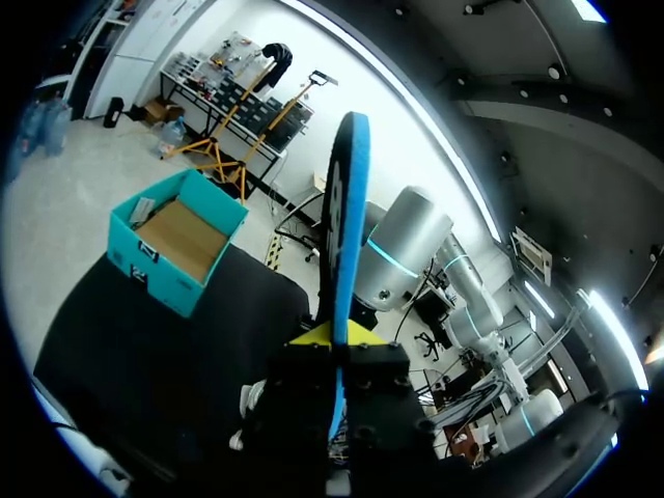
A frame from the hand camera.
Question: Is it the case that point (417, 191) is closer to the camera than point (402, 166)? Write 1 for yes and 0 for no.
Answer: 1

Question: Measure point (314, 265) to point (188, 139), straight line. Measure in m. Digits only.
Answer: 2.82

Question: Please report the distance between the lens and point (188, 139). Measure in m. Digits only.
Answer: 2.55

Question: Does point (292, 90) or point (485, 272) sit farther from the camera?
Answer: point (485, 272)

